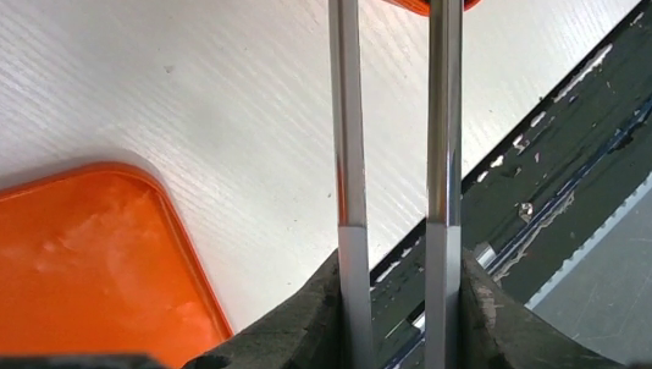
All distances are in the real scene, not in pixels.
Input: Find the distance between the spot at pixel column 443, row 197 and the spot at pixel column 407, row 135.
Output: 17.0 centimetres
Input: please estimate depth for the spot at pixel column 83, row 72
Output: 21.3 centimetres
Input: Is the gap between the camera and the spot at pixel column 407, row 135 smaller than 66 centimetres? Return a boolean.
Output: true
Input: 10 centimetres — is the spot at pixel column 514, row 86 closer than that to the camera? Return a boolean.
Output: false
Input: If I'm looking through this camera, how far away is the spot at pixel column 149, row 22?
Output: 21.2 centimetres
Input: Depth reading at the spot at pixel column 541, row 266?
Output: 34.7 centimetres
